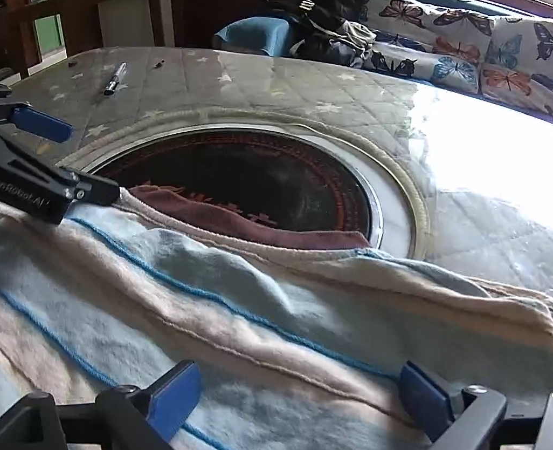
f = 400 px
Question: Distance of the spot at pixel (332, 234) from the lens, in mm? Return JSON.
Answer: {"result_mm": 234}

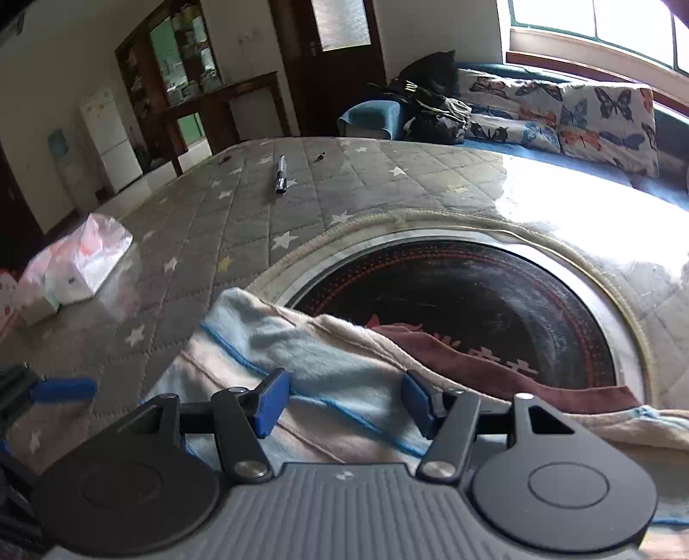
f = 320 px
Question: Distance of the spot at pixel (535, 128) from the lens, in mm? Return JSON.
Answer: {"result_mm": 1185}

